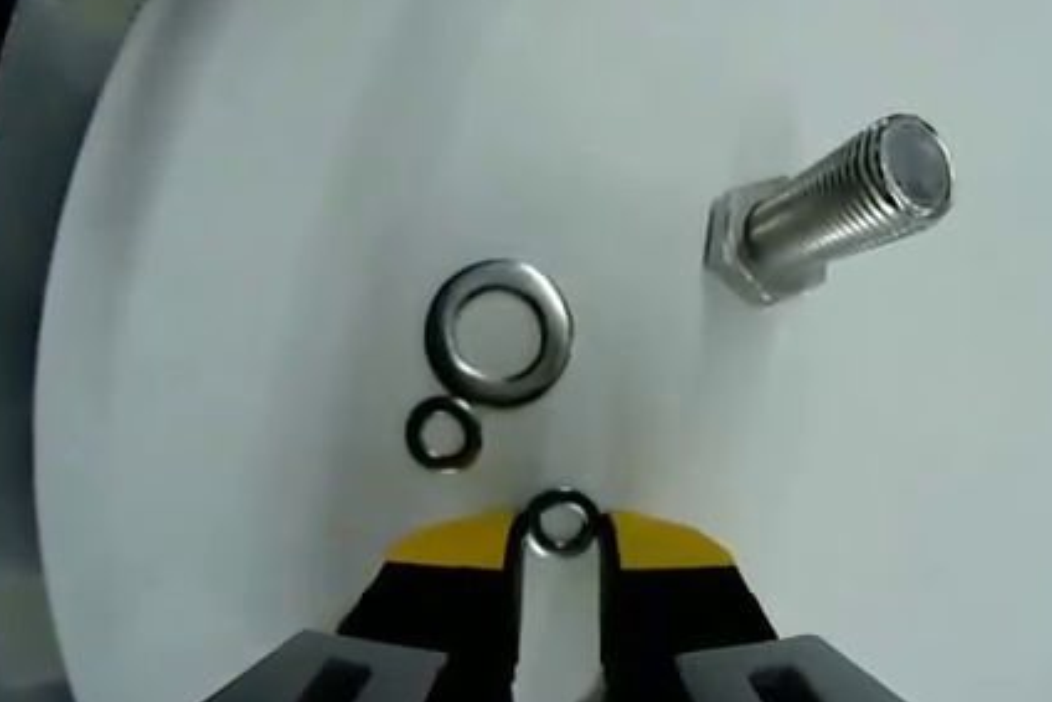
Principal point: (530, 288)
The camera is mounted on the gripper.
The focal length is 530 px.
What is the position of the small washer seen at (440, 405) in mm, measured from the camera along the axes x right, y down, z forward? (-24, 29, 125)
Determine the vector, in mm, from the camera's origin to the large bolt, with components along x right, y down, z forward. (51, -15, 66)
